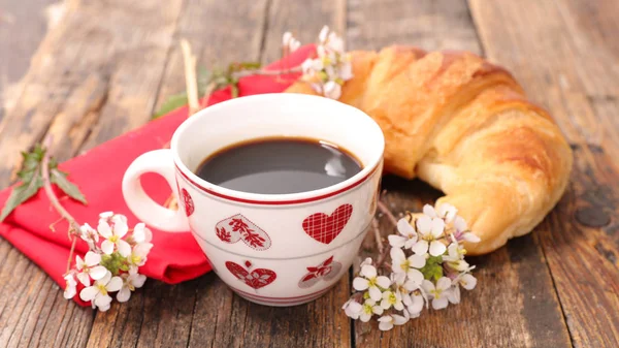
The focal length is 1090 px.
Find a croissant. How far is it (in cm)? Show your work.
Location: (463, 135)
Endpoints: (352, 53), (552, 206)
Size in pixels = √((552 - 352)² + (206 - 53)²) = 252 px
Actual size ≈ 12.1 cm
Depth = focal length · actual size / size in pixels = 1090 · 12.1 / 252 = 52.3 cm
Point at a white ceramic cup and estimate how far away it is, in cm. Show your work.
Location: (267, 222)
Endpoints: (123, 181), (375, 210)
Size in pixels = √((375 - 123)² + (210 - 181)²) = 254 px
Actual size ≈ 10.1 cm
Depth = focal length · actual size / size in pixels = 1090 · 10.1 / 254 = 43.3 cm
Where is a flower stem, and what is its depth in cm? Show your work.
Location: (56, 201)
Endpoints: (45, 138), (70, 267)
Size in pixels = √((70 - 45)² + (267 - 138)²) = 131 px
Actual size ≈ 5.5 cm
Depth = focal length · actual size / size in pixels = 1090 · 5.5 / 131 = 45.8 cm
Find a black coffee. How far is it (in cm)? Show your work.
Location: (279, 166)
Endpoints: (196, 170), (359, 162)
Size in pixels = √((359 - 196)² + (170 - 162)²) = 163 px
Actual size ≈ 6.9 cm
Depth = focal length · actual size / size in pixels = 1090 · 6.9 / 163 = 46.1 cm
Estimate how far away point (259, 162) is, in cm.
46.4
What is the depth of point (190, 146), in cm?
45.5
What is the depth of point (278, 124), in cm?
47.9
